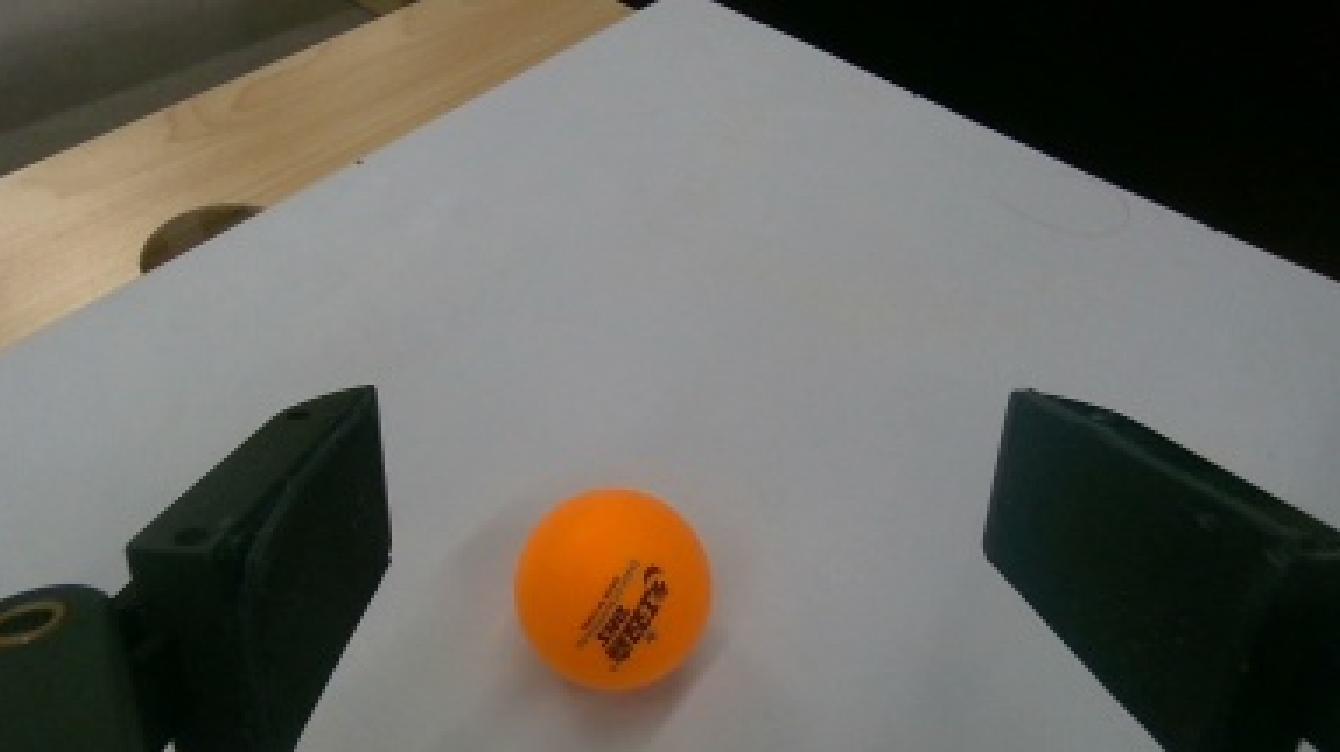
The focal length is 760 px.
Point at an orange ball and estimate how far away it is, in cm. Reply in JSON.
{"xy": [610, 568], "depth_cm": 14.0}
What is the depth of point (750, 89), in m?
0.311
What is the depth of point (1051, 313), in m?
0.248
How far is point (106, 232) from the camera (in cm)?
26.1
